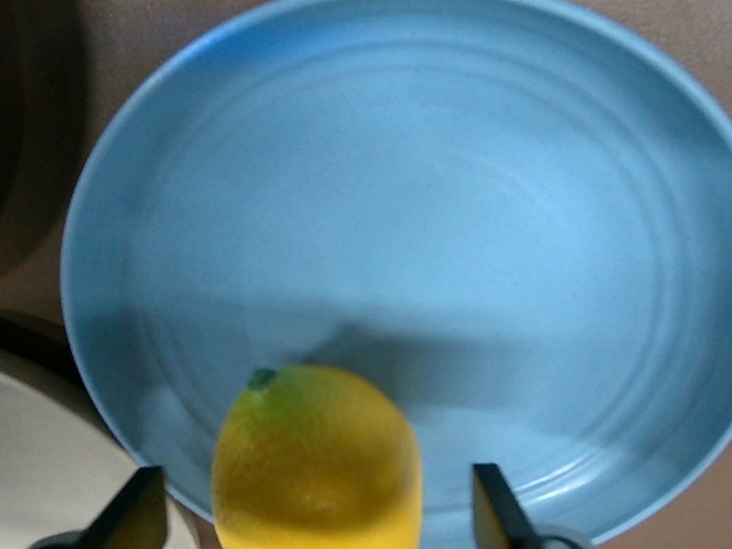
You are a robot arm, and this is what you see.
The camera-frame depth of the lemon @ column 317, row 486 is 14.4 cm.
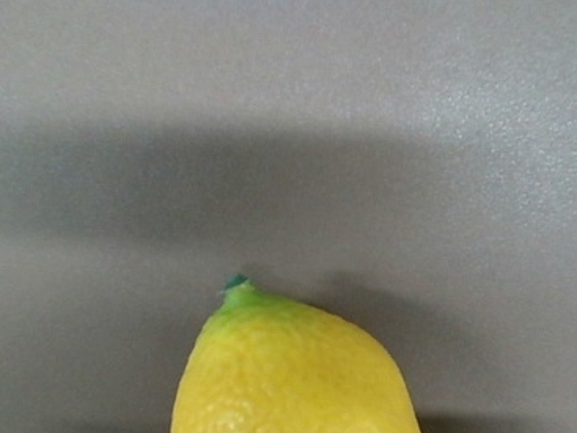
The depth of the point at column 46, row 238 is 17.8 cm.
